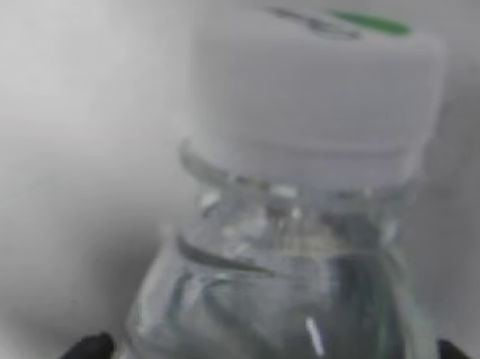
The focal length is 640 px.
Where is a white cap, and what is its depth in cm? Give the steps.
Position in the image: (318, 100)
Opposite edges: (193, 85), (437, 112)
Apparent size = √((437 - 193)² + (112 - 85)²) = 245 px
True size ≈ 4.5 cm
Depth = focal length · true size / apparent size = 640 · 4.5 / 245 = 11.8 cm
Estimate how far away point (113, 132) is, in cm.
11.8
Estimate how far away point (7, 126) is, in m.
0.117
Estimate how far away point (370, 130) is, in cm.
11.8
